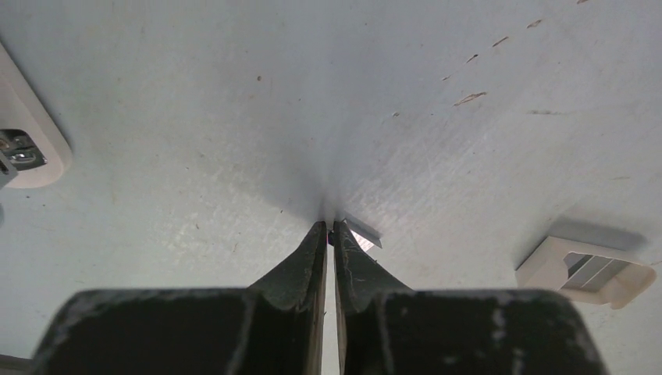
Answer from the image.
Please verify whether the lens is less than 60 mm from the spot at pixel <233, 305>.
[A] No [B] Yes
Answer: [B]
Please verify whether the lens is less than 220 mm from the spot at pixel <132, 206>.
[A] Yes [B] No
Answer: [A]
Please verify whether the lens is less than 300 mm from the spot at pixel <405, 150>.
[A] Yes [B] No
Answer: [A]
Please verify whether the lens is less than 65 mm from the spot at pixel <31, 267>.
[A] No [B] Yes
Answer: [A]
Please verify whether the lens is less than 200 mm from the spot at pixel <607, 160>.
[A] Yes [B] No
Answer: [A]
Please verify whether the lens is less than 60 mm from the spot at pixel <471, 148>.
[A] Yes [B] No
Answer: [B]
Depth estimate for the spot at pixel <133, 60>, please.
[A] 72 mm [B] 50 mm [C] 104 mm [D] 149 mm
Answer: [C]
